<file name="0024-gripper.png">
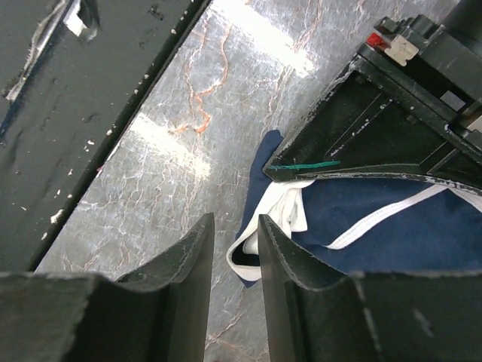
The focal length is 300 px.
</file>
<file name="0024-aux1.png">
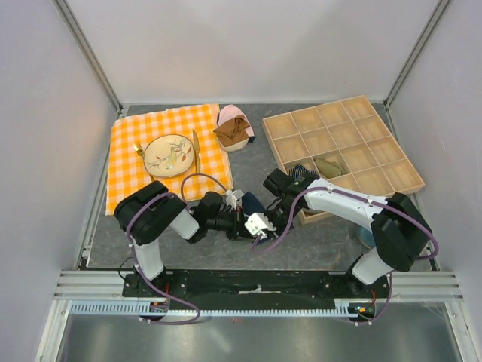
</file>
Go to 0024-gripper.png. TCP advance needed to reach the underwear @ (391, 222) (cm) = 2.5
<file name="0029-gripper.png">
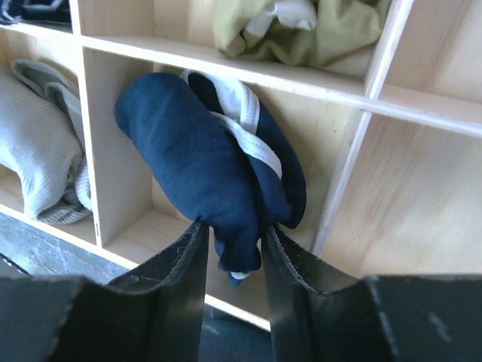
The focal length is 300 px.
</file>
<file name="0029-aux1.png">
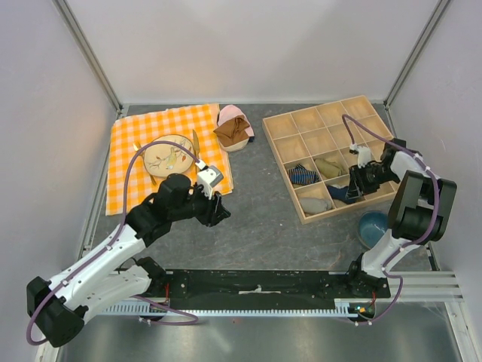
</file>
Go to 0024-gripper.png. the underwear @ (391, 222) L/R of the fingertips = right
